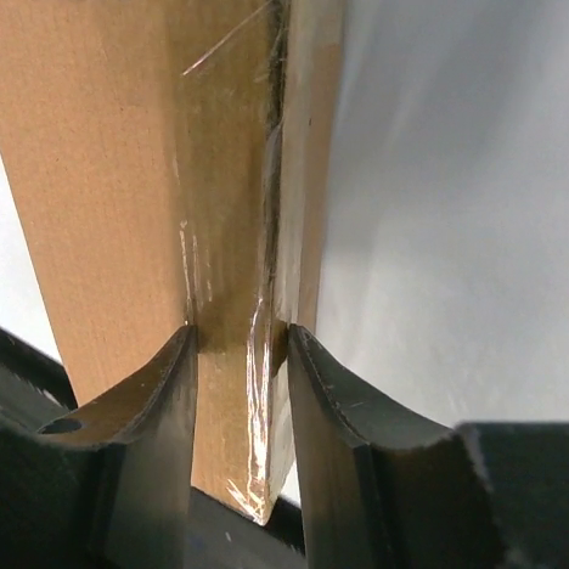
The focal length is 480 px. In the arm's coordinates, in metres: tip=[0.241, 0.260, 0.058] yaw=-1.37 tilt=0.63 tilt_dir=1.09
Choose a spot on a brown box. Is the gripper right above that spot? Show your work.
Brown box: at (163, 113)
Going straight down, the gripper lands at: (244, 333)
Error right in the image ≈ -0.016 m
Error up in the image ≈ 0.067 m
Image right, in the arm's axes = (cos(yaw), sin(yaw)) = (cos(-1.37), sin(-1.37)) = (0.199, -0.980)
Image up, in the arm's axes = (-sin(yaw), cos(yaw)) = (0.980, 0.199)
Move = error right × image right + error up × image up = -0.016 × (0.199, -0.980) + 0.067 × (0.980, 0.199) = (0.062, 0.029) m
Goal = tip + move = (0.241, 0.260) + (0.062, 0.029) = (0.303, 0.289) m
Length of the move = √(0.062² + 0.029²) = 0.068 m
Lined up (within 0.02 m)? 0.068 ≥ 0.02, so no
